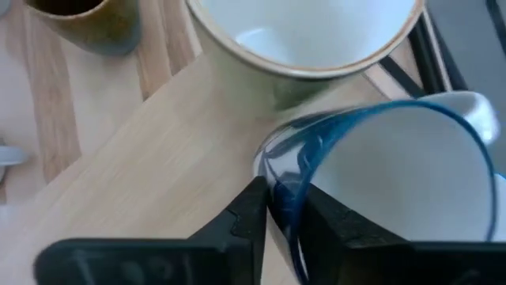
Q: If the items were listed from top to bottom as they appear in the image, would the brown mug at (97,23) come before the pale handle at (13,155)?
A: yes
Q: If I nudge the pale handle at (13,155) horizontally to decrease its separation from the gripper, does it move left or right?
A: right
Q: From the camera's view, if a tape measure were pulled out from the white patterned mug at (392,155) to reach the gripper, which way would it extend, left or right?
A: left
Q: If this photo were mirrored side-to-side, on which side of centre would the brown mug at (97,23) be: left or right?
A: right
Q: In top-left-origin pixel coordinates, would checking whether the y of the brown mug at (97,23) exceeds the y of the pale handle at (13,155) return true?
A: no
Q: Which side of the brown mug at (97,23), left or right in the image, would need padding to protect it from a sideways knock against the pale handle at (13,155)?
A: left
